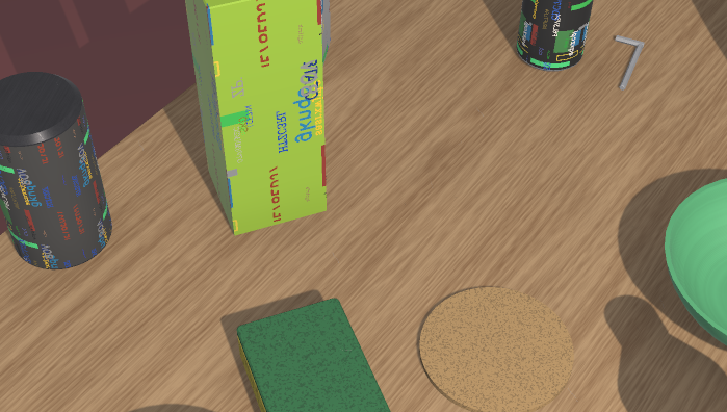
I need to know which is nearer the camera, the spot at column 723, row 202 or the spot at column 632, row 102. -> the spot at column 723, row 202
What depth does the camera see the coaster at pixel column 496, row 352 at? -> ~69.3 centimetres
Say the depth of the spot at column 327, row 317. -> ~67.9 centimetres
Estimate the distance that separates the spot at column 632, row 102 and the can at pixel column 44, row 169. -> ~44.4 centimetres
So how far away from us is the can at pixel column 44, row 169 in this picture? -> ~66.9 centimetres
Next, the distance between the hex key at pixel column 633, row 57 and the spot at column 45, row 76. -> ~45.8 centimetres
